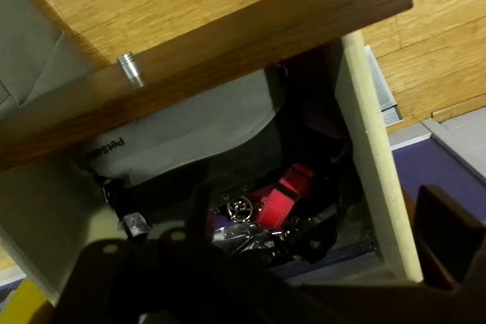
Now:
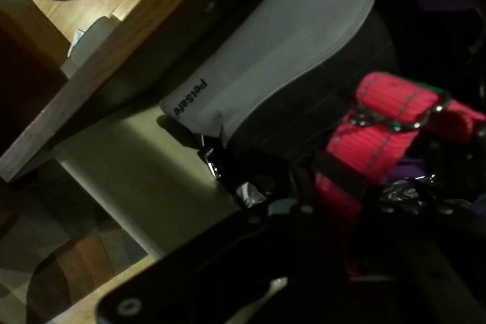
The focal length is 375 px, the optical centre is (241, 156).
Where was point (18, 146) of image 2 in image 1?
out of view
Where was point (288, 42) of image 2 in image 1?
[203, 131]
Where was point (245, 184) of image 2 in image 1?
[134, 214]
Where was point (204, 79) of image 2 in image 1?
[122, 138]
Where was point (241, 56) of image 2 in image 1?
[161, 130]
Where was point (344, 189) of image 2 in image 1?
moved
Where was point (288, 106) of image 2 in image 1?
[191, 174]
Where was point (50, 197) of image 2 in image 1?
out of view
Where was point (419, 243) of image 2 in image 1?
on the gripper
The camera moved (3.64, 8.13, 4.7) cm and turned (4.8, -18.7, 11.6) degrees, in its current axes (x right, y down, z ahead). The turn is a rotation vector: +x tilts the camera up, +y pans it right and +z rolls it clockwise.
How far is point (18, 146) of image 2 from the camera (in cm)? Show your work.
In image 1: out of view, so can't triangulate
Depth: about 24.7 cm
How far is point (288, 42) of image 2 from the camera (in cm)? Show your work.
In image 1: (203, 131)
Lens distortion: small
With the camera's turn undone = (203, 131) rotated by (-4.8, 18.7, -11.6) degrees = (325, 158)
Parallax in y = 158 - 42 = 116 px
Pixels from centre = 158 - 156 = 2 px
Depth = (focal length * move down - pixels from centre * move ahead) / parallax = (375 * 8.13 - 2 * 4.7) / 116 = (3048.75 - 9.4) / 116 = 3039.35 / 116 = 26.2 cm
